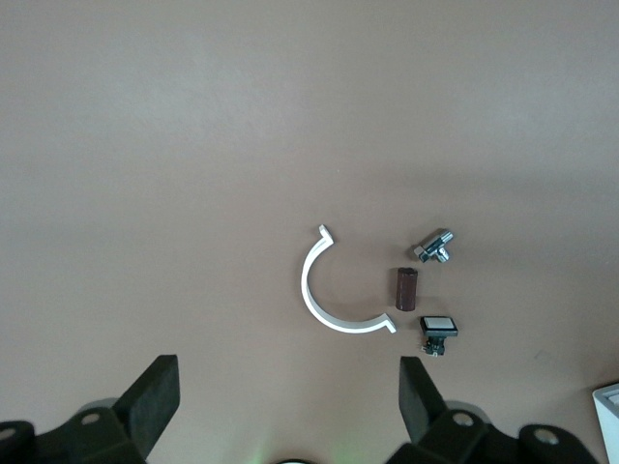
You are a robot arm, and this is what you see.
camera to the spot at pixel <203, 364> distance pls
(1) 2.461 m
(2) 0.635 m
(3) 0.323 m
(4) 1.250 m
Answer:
2
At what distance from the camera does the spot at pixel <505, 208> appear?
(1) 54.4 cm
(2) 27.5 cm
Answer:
1
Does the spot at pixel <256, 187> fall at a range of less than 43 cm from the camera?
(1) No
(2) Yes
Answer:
1
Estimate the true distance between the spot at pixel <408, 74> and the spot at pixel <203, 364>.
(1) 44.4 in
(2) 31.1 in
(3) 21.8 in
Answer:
3
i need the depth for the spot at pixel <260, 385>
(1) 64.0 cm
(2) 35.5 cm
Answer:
1
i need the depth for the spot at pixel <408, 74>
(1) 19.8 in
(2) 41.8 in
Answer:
1
